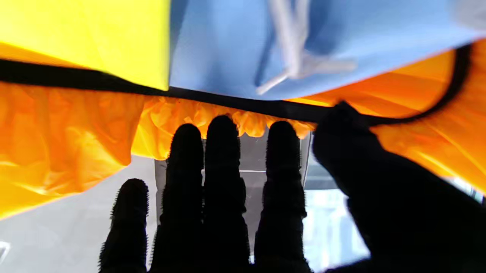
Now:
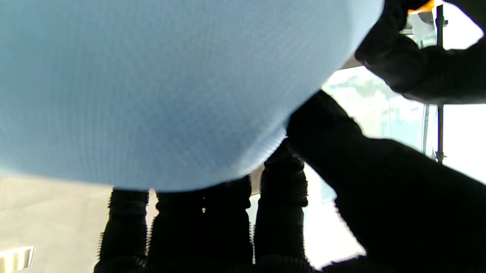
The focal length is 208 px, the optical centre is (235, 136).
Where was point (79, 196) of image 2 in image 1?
[77, 203]
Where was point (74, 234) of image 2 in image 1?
[56, 243]
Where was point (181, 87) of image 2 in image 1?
out of view
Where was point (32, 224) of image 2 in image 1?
[18, 220]
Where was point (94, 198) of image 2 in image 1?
[91, 209]
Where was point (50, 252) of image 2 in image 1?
[25, 257]
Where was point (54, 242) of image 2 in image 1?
[32, 246]
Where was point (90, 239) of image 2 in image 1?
[71, 254]
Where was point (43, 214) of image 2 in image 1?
[33, 212]
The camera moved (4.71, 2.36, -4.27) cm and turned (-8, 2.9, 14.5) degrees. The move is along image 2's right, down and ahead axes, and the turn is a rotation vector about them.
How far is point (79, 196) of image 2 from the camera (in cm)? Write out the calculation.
In image 1: (77, 203)
Lens distortion: small
With the camera's turn undone = (77, 203) rotated by (8, -2.9, -14.5) degrees = (86, 212)
Parallax in y = 212 − 196 = 16 px
Pixels from centre = 212 − 136 = 76 px
Depth = (focal length × move down − pixels from centre × move ahead) / parallax = (208 × 2.36 − 76 × (-4.27)) / 16 = (490.88 − (-324.52)) / 16 = 815.4 / 16 = 51.0 cm
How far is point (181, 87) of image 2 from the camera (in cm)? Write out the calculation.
In image 1: out of view, so can't triangulate
Estimated depth ≈ 6.6 cm
